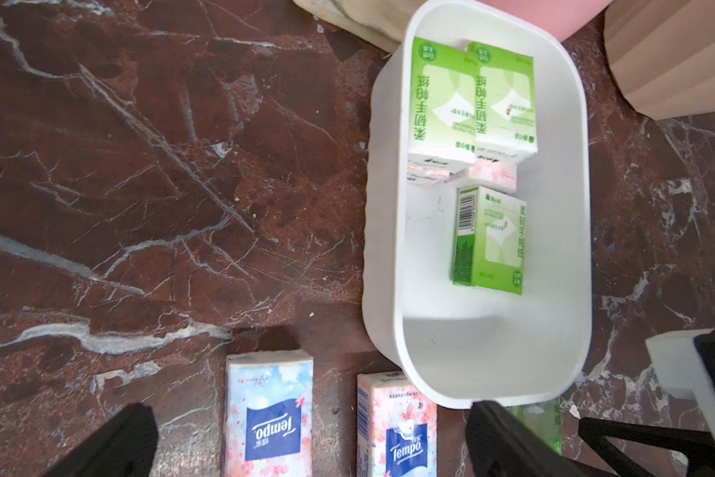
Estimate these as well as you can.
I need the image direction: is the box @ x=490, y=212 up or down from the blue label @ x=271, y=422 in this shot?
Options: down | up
up
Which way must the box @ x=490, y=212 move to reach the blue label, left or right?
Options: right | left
left
